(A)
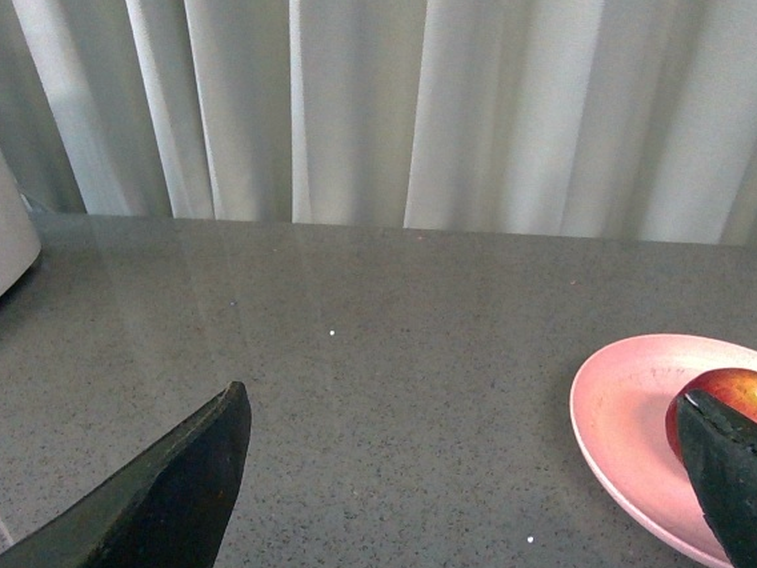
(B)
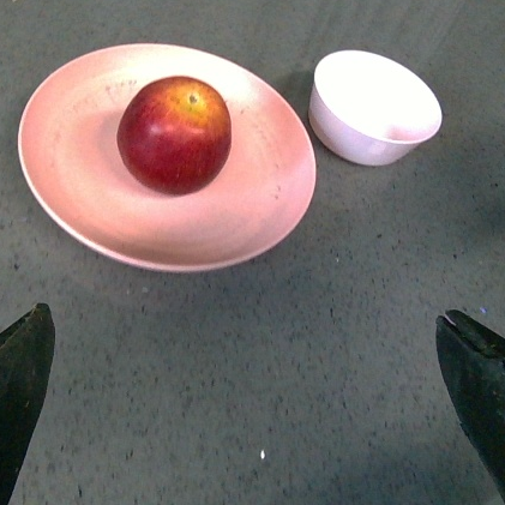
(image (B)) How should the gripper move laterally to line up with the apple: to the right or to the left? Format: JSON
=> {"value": "left"}
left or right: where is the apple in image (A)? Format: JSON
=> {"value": "right"}
